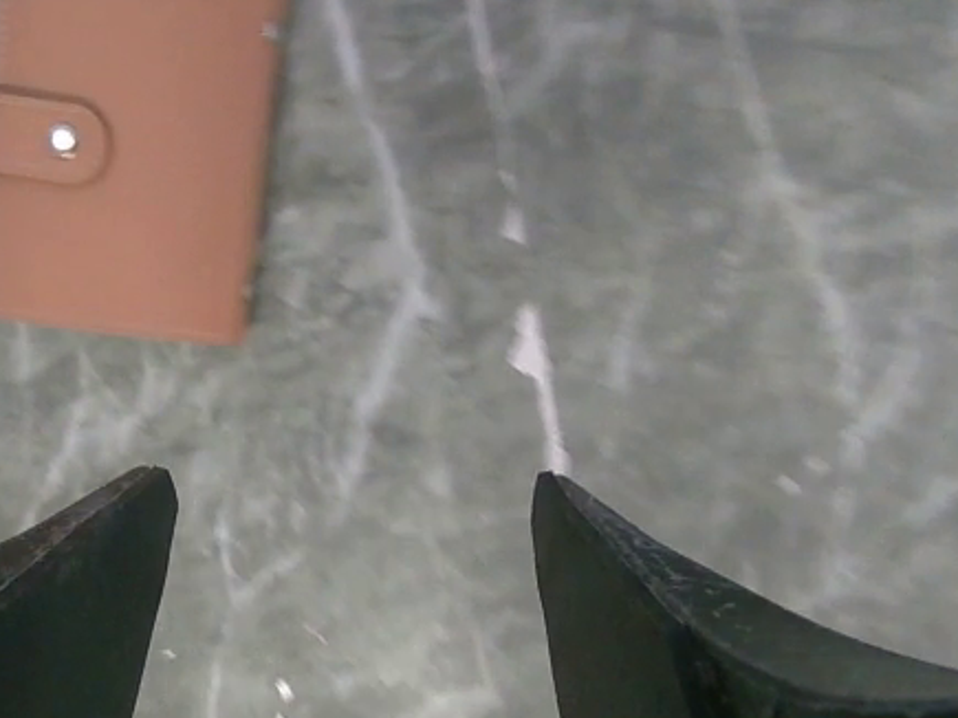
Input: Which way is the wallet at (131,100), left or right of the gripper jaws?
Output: Left.
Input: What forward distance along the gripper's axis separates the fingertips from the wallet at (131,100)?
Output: 13.2 cm.
